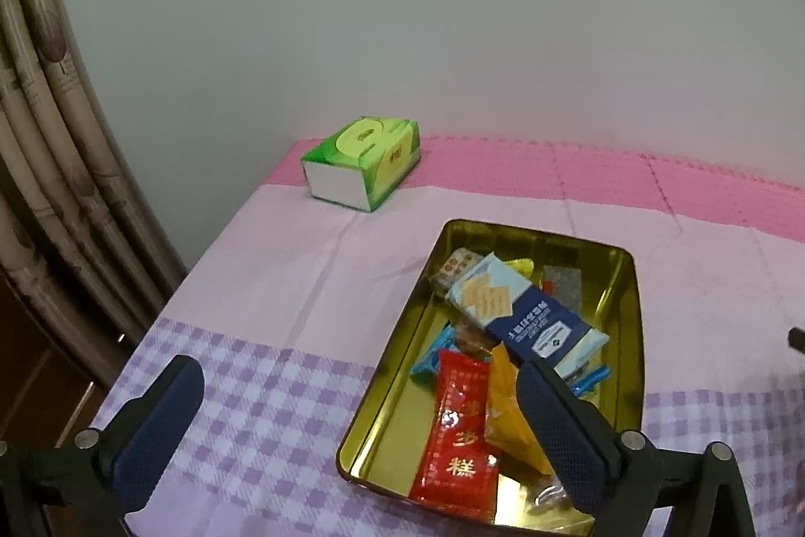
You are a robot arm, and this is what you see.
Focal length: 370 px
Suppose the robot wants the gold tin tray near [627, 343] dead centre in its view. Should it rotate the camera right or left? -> right
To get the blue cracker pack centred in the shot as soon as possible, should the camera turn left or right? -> right
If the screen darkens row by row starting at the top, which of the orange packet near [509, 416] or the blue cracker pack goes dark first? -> the blue cracker pack
